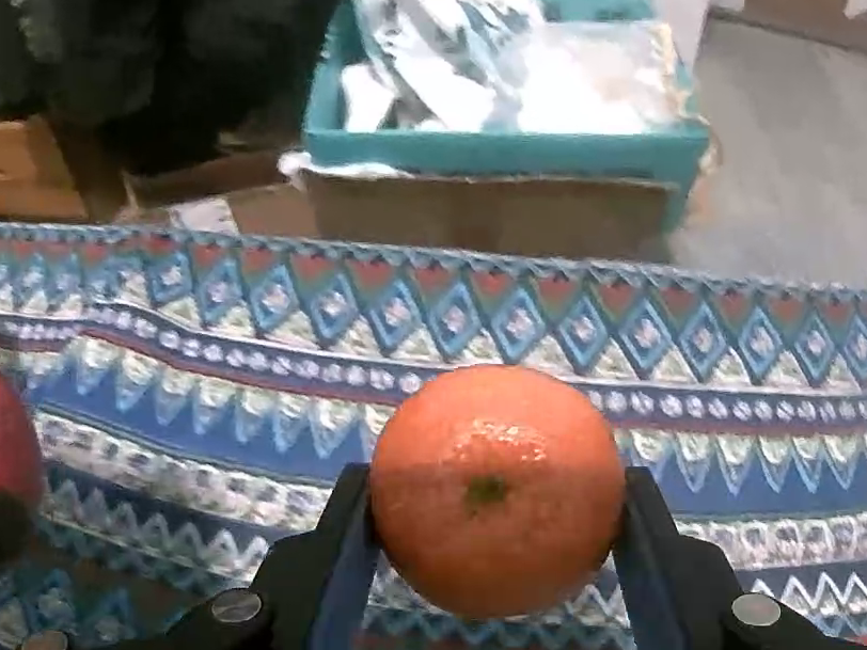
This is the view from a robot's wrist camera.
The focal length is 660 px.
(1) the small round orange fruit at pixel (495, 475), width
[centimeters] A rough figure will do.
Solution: 4
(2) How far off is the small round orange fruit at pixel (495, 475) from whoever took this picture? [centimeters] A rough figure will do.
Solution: 9
